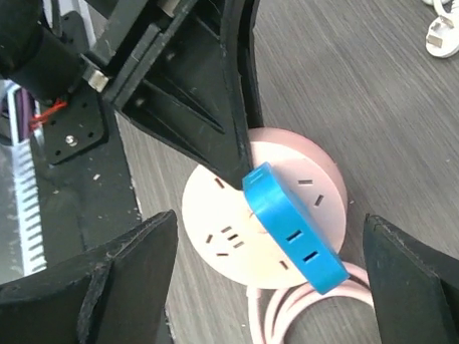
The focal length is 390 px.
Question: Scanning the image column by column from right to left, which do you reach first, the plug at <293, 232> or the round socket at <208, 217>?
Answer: the plug

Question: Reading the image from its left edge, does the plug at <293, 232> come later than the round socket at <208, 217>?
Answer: yes

